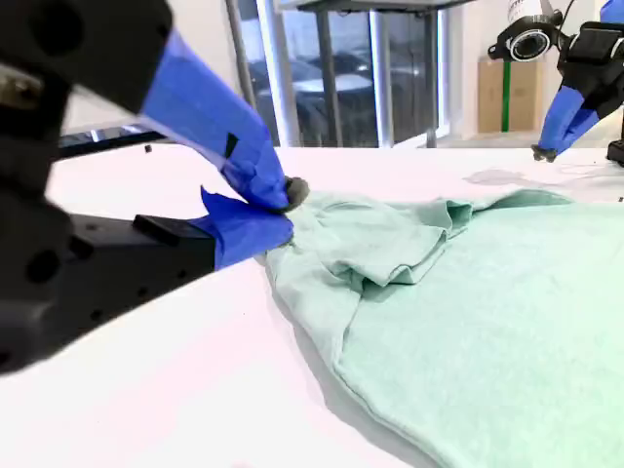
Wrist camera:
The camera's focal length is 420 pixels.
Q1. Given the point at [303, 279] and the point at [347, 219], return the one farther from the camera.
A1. point at [347, 219]

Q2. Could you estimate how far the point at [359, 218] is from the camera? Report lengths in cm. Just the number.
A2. 25.5

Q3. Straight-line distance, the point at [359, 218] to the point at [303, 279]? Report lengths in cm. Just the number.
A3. 7.8

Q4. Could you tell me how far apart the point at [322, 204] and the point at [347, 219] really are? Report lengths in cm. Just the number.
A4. 2.8

